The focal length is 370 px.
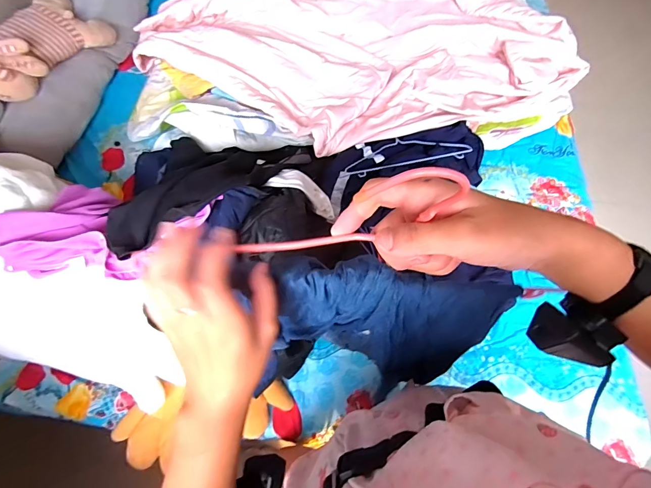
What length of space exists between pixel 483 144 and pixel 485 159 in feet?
0.161

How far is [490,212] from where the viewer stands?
0.219 metres

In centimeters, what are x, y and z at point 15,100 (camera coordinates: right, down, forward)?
(-92.1, -43.1, 115.4)

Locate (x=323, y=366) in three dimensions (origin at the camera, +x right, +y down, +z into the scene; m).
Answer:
(-0.002, 0.304, 0.944)

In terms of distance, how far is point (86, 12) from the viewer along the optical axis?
140.9 centimetres

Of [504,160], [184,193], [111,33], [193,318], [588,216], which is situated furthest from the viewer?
[111,33]

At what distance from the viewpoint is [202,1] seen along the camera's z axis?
1448mm

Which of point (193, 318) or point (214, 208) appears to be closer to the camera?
point (193, 318)

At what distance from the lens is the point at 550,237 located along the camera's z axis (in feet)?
0.733

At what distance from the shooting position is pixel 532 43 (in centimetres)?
121.5

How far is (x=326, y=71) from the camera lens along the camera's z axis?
4.115 ft

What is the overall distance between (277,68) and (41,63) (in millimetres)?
721

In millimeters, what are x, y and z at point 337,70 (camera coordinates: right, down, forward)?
(44, -595, 1251)

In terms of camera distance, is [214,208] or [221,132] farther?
[221,132]

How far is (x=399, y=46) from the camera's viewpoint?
137.3 cm

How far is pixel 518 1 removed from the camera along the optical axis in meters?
1.343

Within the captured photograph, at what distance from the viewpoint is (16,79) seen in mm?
1142

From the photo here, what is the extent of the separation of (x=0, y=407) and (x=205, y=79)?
1.091 meters

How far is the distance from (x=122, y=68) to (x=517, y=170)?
1504mm

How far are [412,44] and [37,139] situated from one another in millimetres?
1327

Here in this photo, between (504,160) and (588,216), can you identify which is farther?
(504,160)

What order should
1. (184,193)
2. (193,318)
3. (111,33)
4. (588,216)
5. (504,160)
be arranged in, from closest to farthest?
1. (193,318)
2. (184,193)
3. (588,216)
4. (504,160)
5. (111,33)

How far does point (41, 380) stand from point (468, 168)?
1.294 meters
